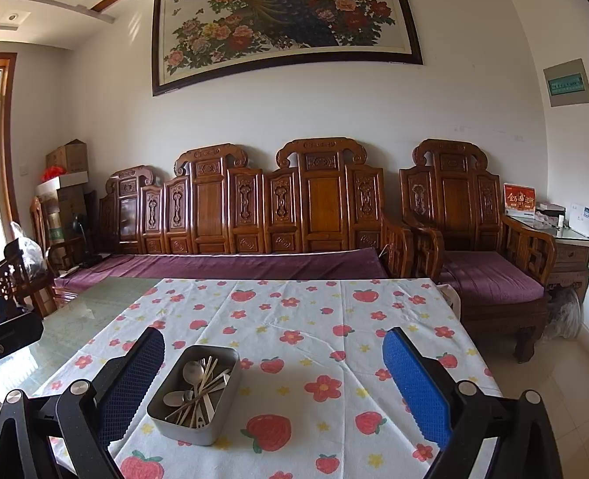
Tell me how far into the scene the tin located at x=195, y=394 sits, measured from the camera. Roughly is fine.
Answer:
About 41cm.
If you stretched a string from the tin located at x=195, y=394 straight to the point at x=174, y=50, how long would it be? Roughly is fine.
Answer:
roughly 204cm
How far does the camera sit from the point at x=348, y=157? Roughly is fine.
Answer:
148cm, roughly.
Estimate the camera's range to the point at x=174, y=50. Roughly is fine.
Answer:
Somewhere near 143cm.
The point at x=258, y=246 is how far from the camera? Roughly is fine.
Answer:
159cm, roughly.
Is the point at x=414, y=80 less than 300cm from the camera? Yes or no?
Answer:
yes
